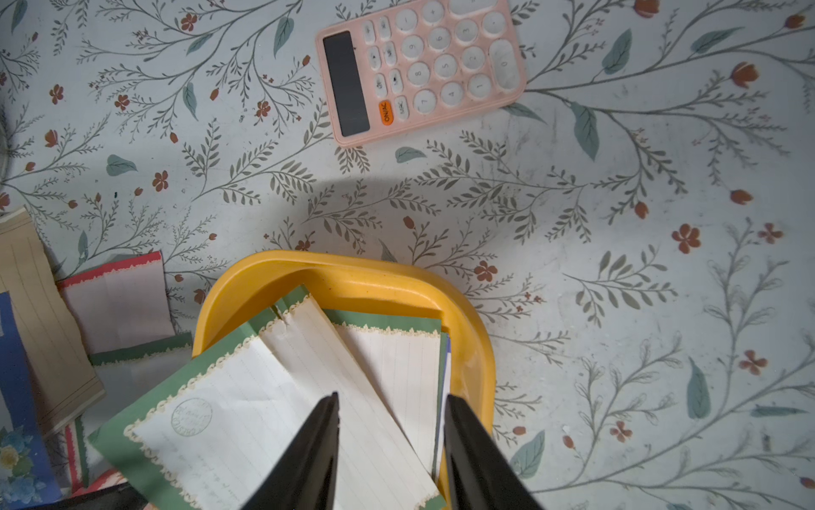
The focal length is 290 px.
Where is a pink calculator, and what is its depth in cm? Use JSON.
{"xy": [420, 64], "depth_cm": 20.3}
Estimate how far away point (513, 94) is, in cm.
19.9
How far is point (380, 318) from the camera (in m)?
0.200
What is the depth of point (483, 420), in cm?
13.7
